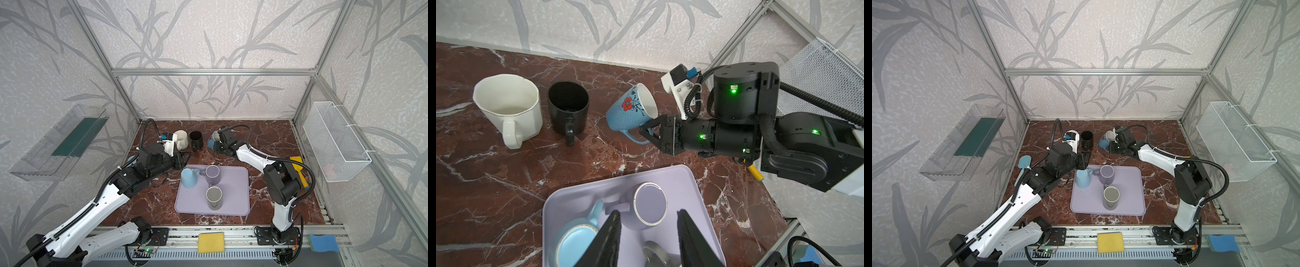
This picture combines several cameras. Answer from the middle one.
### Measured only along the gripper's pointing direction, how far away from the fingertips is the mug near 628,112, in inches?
9 inches

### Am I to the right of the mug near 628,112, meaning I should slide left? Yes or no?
yes

